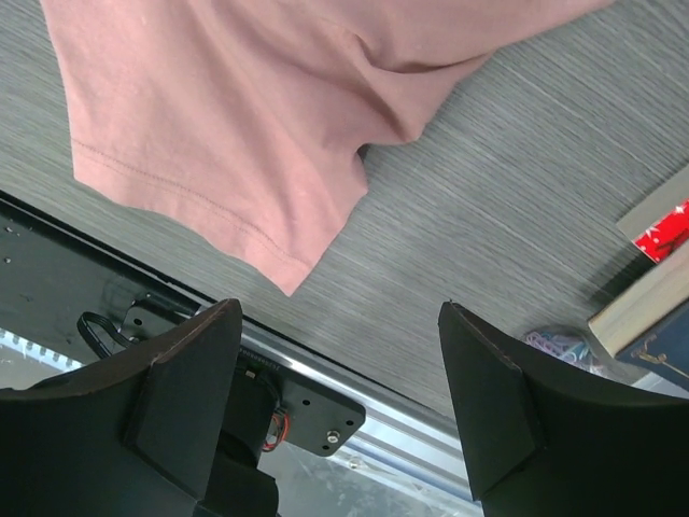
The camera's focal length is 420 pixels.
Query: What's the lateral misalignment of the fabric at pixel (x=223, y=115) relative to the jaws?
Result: It comes to 6.4 centimeters to the left.
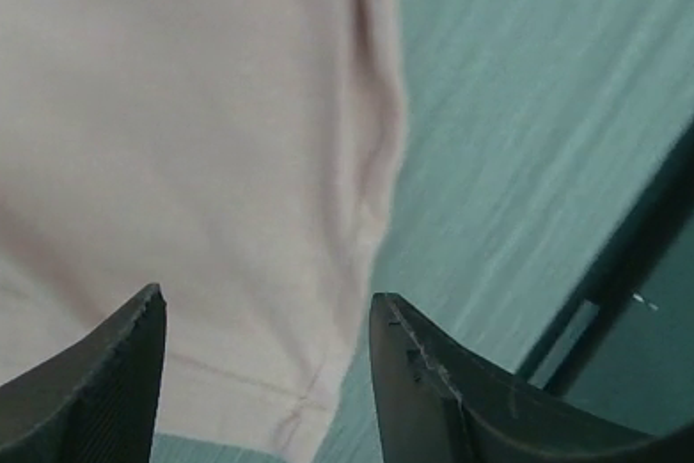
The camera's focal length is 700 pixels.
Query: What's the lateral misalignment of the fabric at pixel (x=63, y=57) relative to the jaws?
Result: It comes to 6.4 centimeters to the left.
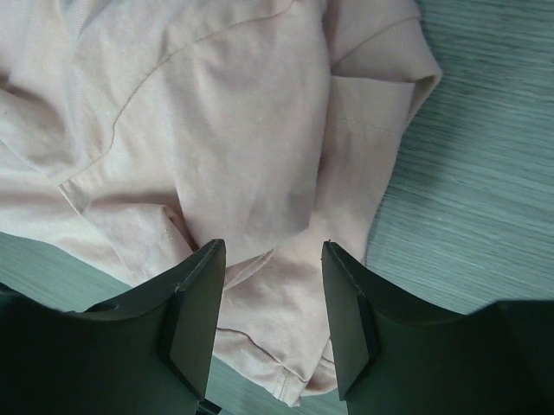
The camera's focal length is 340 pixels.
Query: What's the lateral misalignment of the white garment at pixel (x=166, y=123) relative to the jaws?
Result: It comes to 5.2 centimeters to the left.
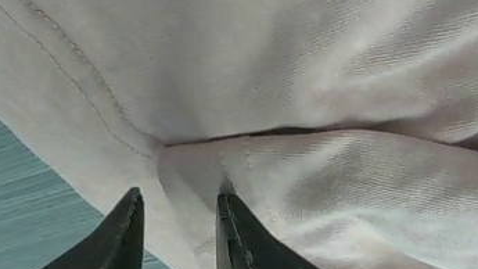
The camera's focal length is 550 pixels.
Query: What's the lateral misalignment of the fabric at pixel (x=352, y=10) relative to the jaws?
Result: It comes to 3.6 centimeters to the right.
